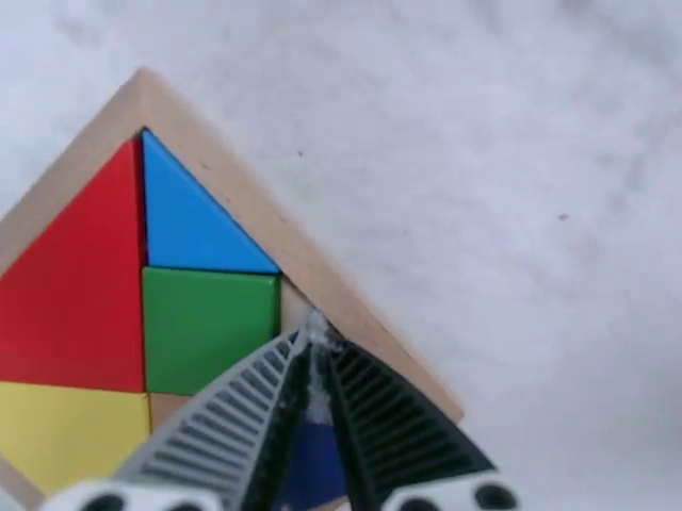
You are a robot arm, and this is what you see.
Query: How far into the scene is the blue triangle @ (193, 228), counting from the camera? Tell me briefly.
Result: 4.7 inches from the camera.
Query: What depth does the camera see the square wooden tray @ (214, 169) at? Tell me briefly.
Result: Its depth is about 4.6 inches.
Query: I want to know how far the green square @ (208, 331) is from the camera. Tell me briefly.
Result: Close to 4.9 inches.
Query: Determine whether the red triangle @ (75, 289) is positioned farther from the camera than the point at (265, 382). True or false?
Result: true
